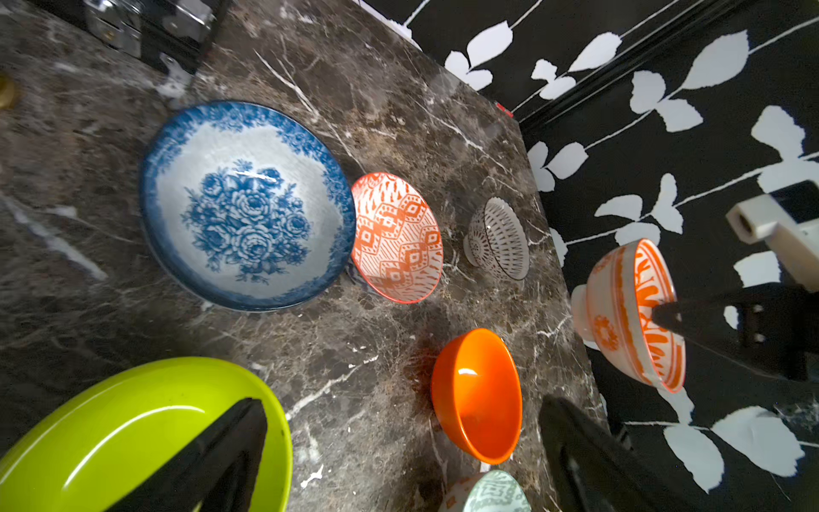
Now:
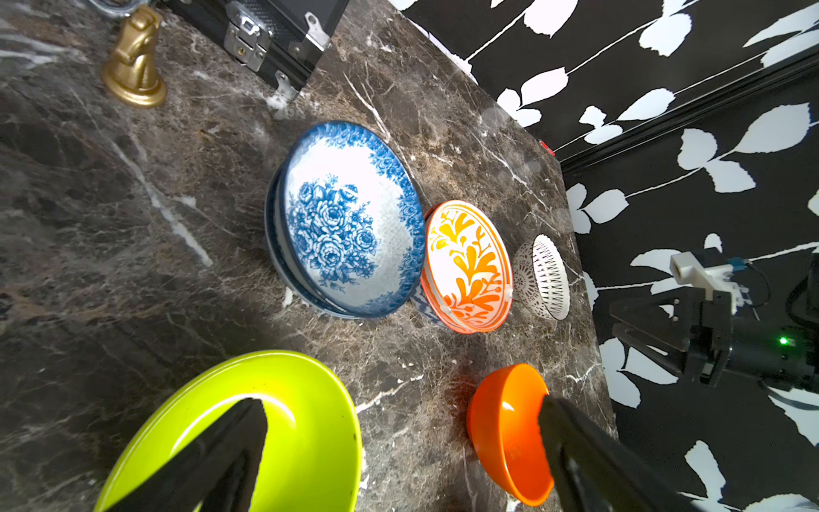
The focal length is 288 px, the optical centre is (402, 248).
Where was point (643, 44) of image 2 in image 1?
out of view
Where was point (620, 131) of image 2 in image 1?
[573, 82]
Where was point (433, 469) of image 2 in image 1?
[396, 446]
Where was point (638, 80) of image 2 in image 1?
[582, 26]
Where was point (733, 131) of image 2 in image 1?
[679, 68]
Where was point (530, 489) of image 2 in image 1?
[492, 448]
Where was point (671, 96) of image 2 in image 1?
[617, 40]
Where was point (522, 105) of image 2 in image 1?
[471, 67]
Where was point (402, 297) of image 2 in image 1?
[327, 281]
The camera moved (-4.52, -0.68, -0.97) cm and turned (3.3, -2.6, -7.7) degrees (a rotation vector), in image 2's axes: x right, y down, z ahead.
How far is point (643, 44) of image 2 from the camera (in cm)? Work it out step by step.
Same point in image 1: out of view, so can't triangulate
Depth by eye: about 51.4 cm
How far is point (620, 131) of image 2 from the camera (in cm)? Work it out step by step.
Same point in image 1: (573, 82)
Lens distortion: small, but non-square pixels can throw off triangulation
Depth by eye: about 72.1 cm
